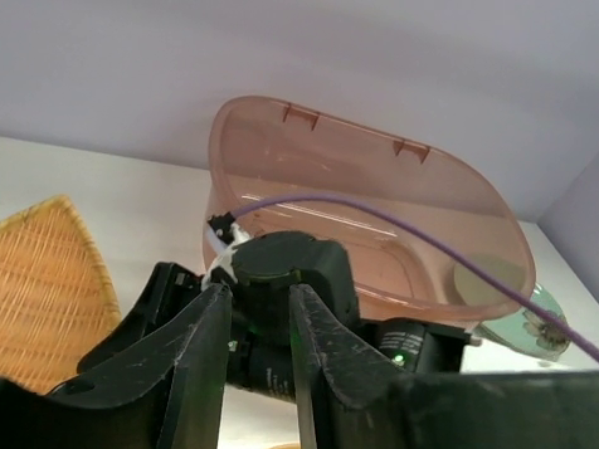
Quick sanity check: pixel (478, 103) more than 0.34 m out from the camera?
yes
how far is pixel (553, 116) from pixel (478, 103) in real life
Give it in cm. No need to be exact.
15
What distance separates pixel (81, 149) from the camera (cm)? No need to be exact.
68
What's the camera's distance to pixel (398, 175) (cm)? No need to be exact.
76
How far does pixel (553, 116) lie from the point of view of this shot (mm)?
851
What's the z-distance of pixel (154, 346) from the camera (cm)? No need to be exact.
9
